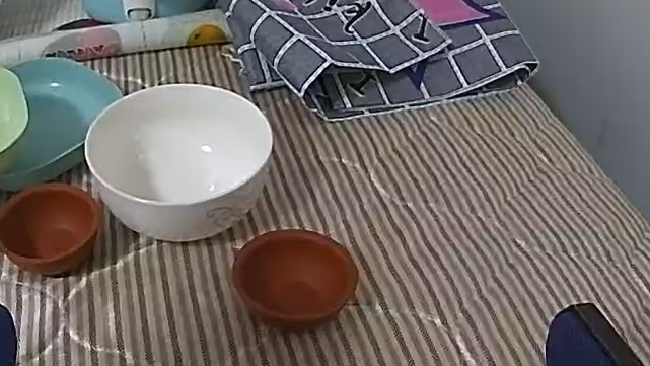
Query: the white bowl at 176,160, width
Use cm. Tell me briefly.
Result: 11.7 cm wide.
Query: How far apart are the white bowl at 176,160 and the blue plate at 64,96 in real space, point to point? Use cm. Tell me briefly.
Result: 14.9 cm or so.
